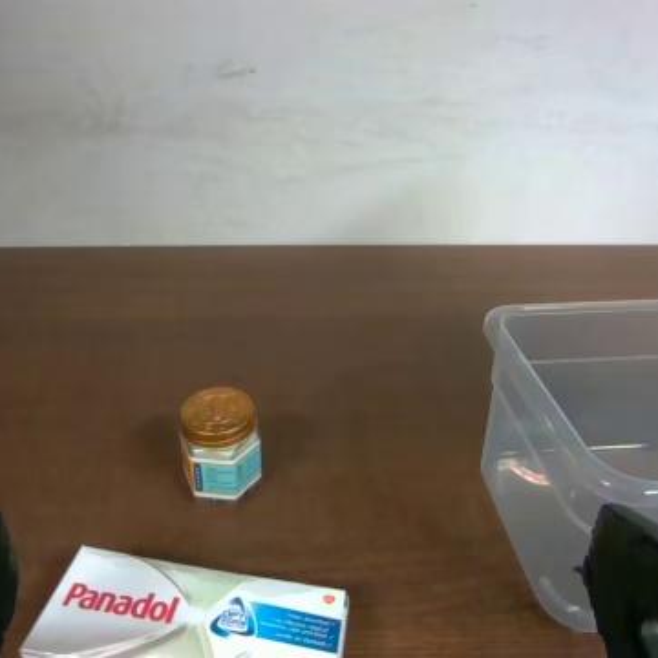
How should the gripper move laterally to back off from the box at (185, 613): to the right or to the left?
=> right
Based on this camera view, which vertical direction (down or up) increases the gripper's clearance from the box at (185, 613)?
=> up
